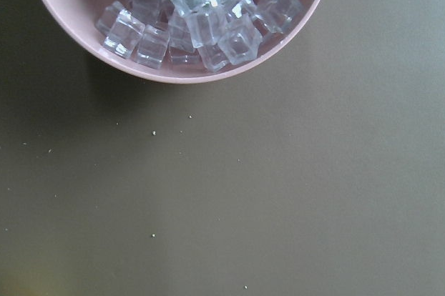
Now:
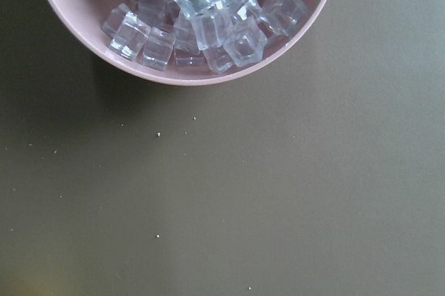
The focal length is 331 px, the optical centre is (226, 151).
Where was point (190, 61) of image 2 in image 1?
[185, 59]
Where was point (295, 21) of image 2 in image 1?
[290, 19]
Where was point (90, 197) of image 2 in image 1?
[85, 197]
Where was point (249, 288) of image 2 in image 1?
[245, 287]
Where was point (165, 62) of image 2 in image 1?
[160, 60]
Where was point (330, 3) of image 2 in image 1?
[325, 2]
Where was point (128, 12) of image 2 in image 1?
[122, 10]
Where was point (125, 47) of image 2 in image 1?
[119, 45]
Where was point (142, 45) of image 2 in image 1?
[136, 43]
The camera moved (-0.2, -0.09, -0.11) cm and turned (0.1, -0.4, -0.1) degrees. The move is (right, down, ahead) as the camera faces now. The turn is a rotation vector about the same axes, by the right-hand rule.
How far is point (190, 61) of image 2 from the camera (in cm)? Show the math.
Match in image 1: (185, 59)
Lens distortion: small
With the camera's turn undone = (185, 59) rotated by (-0.1, 0.4, 0.1) degrees = (188, 60)
Shift in x = 188 - 190 = -2 px, too small to triangulate
Depth by eye ≈ 26.5 cm
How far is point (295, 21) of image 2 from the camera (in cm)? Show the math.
Match in image 1: (290, 19)
Lens distortion: small
With the camera's turn undone = (290, 19) rotated by (-0.1, 0.4, 0.1) degrees = (293, 20)
Shift in x = 293 - 295 = -2 px, too small to triangulate
Depth by eye ≈ 23.2 cm
